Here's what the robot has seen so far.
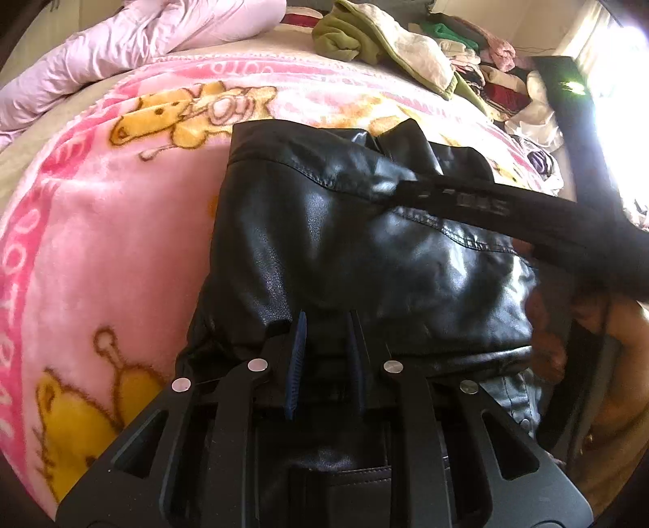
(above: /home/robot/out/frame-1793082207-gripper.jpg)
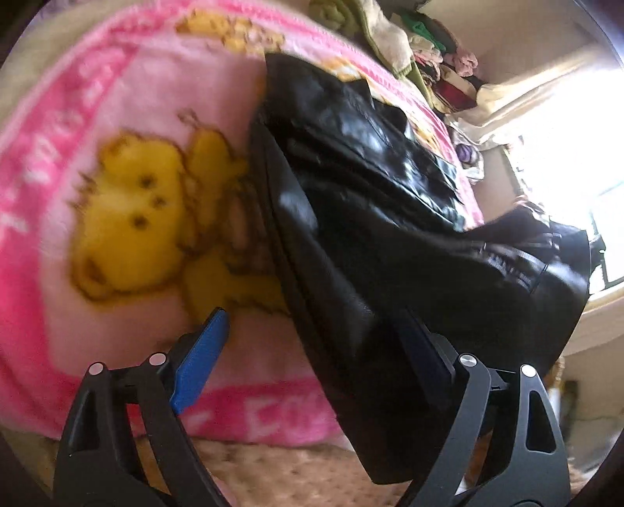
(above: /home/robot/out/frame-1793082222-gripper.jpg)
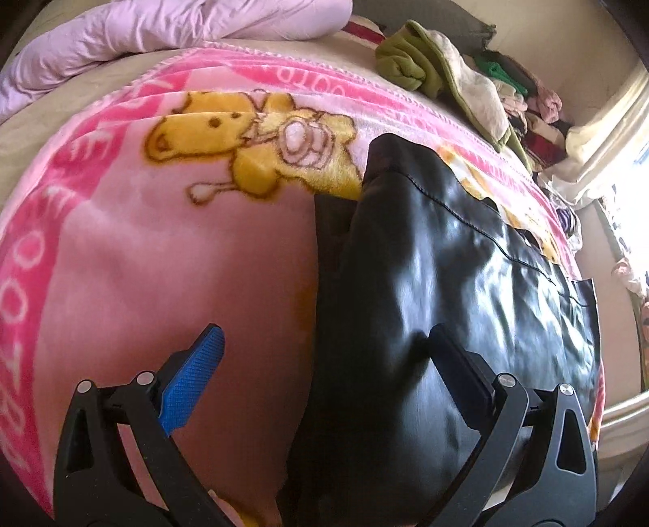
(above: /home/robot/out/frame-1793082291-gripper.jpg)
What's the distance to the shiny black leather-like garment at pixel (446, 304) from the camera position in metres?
Around 0.117 metres
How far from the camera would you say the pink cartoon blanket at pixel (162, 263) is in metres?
Around 0.119 metres
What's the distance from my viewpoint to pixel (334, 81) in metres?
Around 0.321 metres
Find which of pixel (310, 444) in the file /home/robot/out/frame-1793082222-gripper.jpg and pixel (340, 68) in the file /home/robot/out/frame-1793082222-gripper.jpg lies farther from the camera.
Pixel (340, 68) in the file /home/robot/out/frame-1793082222-gripper.jpg
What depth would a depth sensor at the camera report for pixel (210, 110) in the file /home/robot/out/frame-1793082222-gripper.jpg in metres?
Around 0.196 metres
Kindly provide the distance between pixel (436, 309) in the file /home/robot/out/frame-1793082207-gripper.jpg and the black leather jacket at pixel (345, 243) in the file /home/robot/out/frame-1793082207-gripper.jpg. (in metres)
Around 0.064 metres
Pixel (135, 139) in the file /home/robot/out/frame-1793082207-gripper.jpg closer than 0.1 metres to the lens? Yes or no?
No
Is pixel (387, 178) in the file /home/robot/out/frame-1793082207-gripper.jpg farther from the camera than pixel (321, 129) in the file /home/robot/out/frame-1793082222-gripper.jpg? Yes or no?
No
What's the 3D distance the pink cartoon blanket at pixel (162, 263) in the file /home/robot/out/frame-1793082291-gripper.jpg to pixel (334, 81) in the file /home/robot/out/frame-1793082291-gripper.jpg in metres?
Around 0.360 metres
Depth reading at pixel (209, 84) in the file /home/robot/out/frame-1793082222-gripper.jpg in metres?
Around 0.203 metres
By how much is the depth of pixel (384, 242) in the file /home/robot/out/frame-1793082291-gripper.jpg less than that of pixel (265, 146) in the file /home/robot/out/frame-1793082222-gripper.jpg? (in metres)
0.053 metres
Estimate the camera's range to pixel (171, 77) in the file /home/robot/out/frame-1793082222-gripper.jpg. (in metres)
Around 0.176 metres
